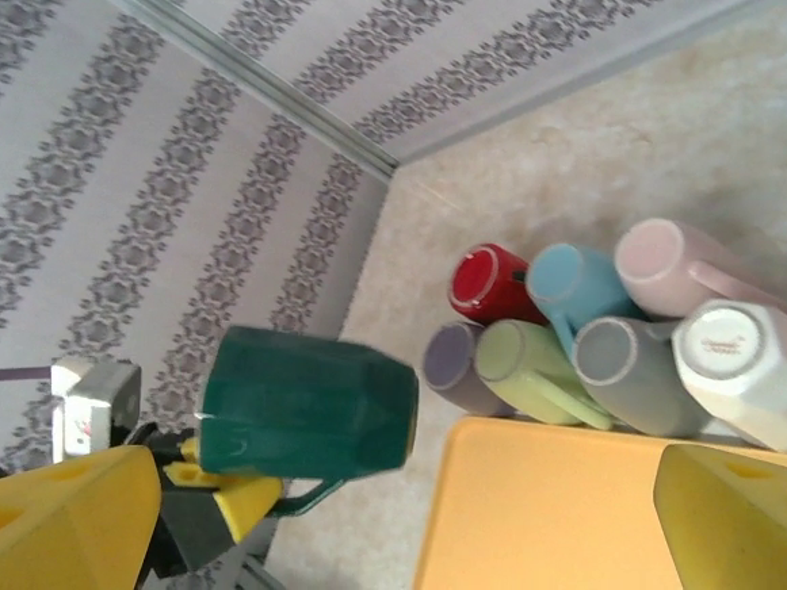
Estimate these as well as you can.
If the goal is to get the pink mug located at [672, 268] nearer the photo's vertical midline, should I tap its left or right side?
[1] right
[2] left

1

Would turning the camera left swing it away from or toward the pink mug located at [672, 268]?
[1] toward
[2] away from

2

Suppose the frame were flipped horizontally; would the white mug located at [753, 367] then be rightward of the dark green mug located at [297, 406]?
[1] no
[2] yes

1

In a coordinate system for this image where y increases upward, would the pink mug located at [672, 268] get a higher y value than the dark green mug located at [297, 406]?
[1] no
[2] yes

2

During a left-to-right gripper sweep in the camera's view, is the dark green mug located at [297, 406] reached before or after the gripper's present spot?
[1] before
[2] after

1

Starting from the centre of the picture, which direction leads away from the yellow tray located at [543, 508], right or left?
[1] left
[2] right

1

